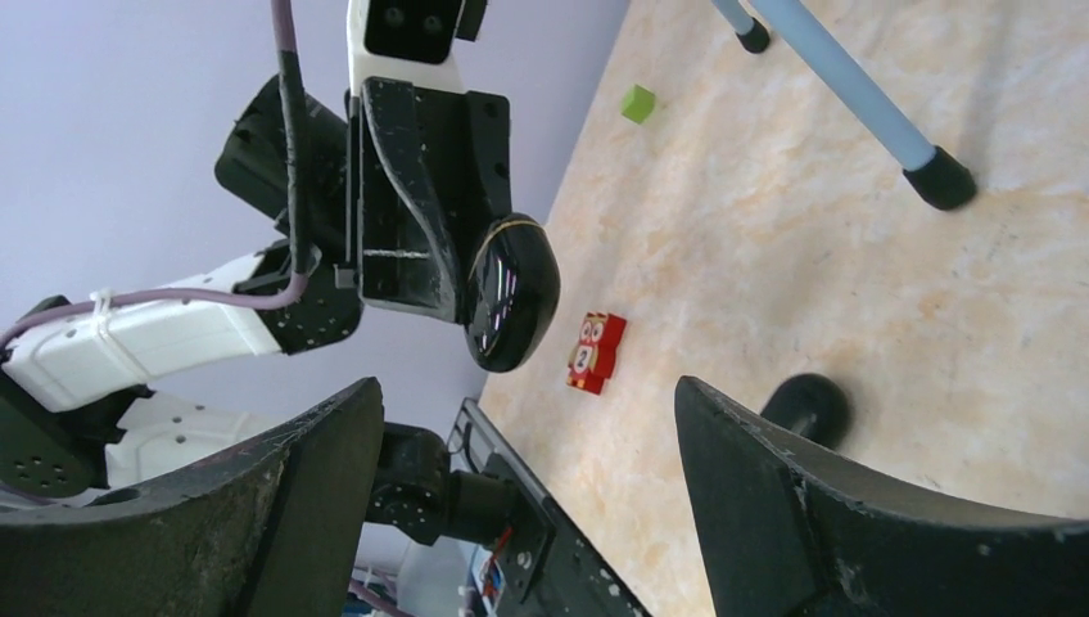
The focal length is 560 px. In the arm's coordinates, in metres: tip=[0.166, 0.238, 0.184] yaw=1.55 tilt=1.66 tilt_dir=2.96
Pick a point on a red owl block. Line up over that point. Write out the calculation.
Red owl block: pixel (591, 363)
Where the gripper would land: (946, 544)
Offset right in the image: about -0.175 m
Offset up in the image: about 0.237 m
Image right, in the arm's axes = (cos(yaw), sin(yaw)) = (cos(1.55), sin(1.55)) = (0.021, 1.000)
Image up, in the arm's axes = (-sin(yaw), cos(yaw)) = (-1.000, 0.021)
Move = offset right * image right + offset up * image up = -0.175 * (0.021, 1.000) + 0.237 * (-1.000, 0.021) = (-0.241, -0.170) m
Target = tip + move = (0.166, 0.238) + (-0.241, -0.170) = (-0.075, 0.068) m
Distance to move = sqrt((-0.241)^2 + (-0.170)^2) = 0.295 m
Lined up before the move (within 0.02 m)? 0.295 >= 0.02, so no
